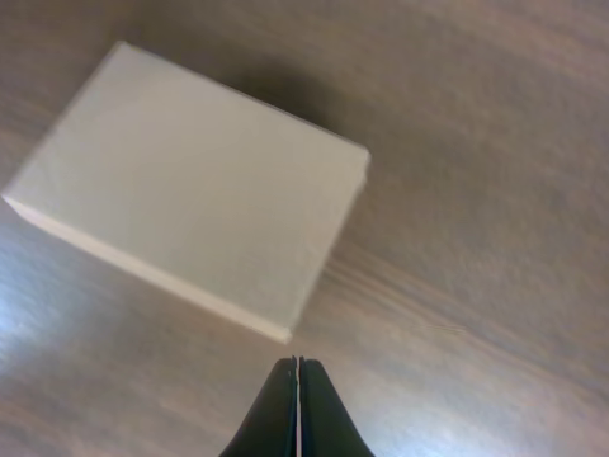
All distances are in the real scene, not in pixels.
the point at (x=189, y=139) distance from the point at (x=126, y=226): 7.3 cm.
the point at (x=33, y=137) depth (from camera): 39.1 cm.
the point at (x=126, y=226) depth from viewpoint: 25.0 cm.
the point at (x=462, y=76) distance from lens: 39.6 cm.
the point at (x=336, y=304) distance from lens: 37.8 cm.
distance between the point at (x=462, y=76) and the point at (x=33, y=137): 41.8 cm.
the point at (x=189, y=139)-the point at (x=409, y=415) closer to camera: The point at (x=189, y=139).
